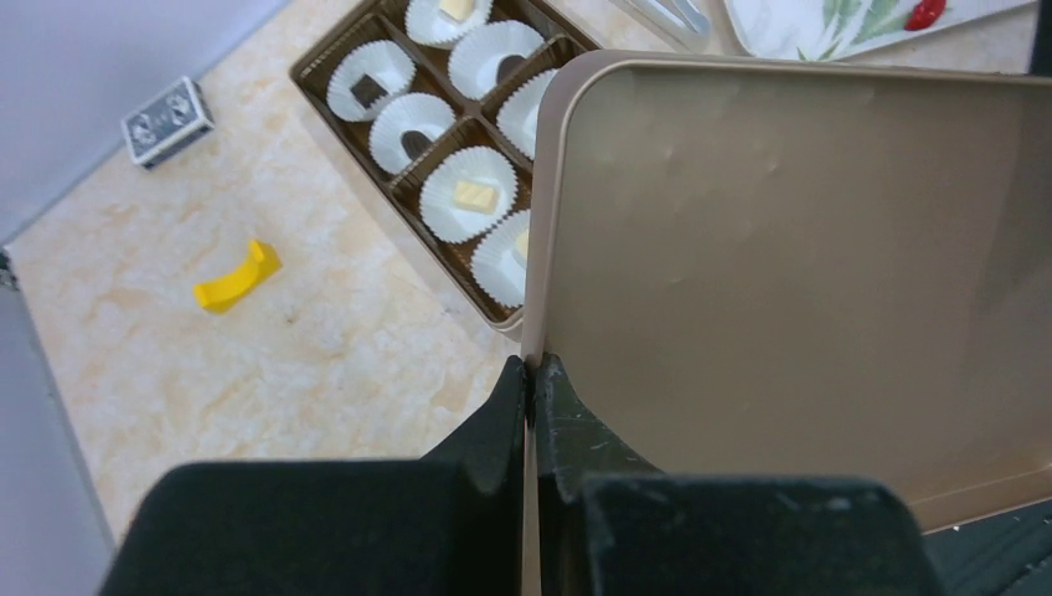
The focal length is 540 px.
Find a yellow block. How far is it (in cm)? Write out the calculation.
Position in the image: (225, 291)
Opposite edges: (200, 306), (273, 248)
Span in the image = √((273 - 200)² + (306 - 248)²) = 93 px
Real span ≈ 8.1 cm
Depth = focal length × real span / span in the image = 540 × 8.1 / 93 = 47.0 cm
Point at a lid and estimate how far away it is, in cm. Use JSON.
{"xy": [790, 276], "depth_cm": 16.4}
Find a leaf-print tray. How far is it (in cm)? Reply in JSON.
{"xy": [787, 30], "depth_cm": 42.8}
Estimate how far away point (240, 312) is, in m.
0.493
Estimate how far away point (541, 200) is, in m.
0.123
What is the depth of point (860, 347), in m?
0.188
